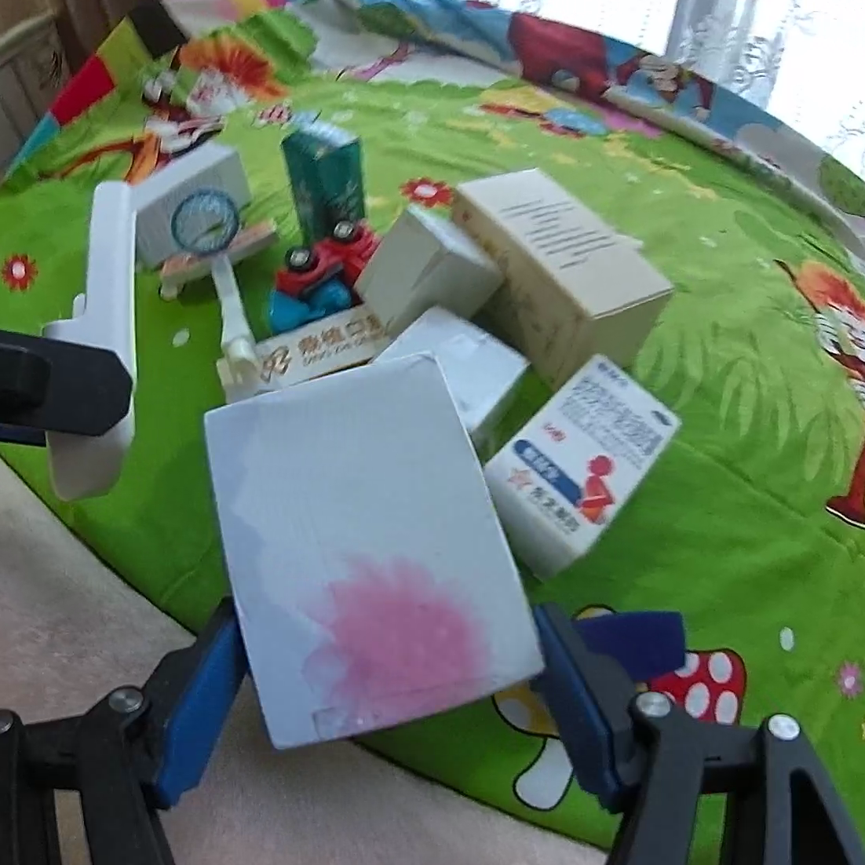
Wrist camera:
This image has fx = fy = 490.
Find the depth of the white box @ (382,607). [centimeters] 10.5cm from the camera.
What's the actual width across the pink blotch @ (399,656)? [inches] 1.5in
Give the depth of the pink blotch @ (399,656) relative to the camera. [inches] It's 4.0in away.
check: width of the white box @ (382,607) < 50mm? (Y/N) N.
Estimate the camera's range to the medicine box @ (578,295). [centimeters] Approximately 15.5cm.
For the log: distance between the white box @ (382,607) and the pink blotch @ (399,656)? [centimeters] They're about 1.2cm apart.
